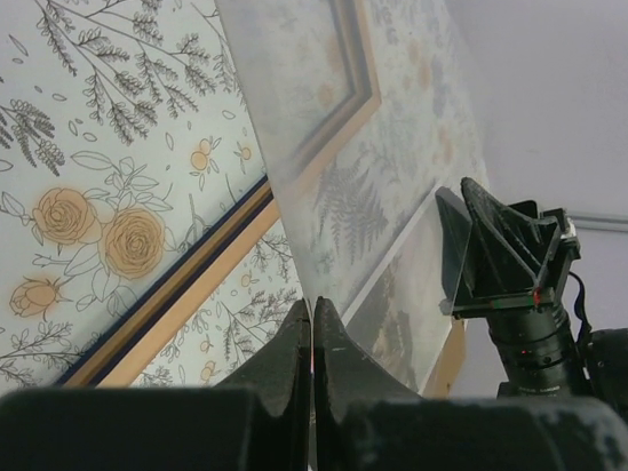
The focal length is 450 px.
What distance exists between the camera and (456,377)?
87.4cm

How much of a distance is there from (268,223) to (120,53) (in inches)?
5.22

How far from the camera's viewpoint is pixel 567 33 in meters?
0.583

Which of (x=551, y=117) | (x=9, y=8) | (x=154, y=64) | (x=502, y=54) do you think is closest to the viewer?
(x=9, y=8)

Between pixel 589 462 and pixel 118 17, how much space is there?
10.15 inches

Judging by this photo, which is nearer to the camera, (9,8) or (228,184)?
(9,8)

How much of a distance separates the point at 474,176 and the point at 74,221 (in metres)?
0.718

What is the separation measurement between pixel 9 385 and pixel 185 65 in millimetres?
188

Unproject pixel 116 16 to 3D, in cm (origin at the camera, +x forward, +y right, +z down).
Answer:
(22.3, -9.7, -10.8)

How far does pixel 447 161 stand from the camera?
669mm

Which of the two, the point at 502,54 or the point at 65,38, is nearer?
the point at 65,38

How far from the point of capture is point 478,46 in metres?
0.642

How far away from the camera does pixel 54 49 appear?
0.660ft

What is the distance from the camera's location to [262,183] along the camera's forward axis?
1.062ft

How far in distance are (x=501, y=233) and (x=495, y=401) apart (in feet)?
0.946

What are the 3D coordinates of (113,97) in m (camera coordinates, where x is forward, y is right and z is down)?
(0.227, -0.100, -0.069)

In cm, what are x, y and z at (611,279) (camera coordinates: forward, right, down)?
(86.0, 58.1, 8.6)

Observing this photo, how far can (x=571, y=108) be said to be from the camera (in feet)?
2.261

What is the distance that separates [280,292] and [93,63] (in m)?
0.208

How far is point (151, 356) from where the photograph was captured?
0.772 ft

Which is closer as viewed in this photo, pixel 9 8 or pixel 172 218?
pixel 9 8

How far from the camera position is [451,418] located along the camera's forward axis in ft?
0.105

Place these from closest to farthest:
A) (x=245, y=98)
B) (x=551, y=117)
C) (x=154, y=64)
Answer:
(x=154, y=64) < (x=245, y=98) < (x=551, y=117)
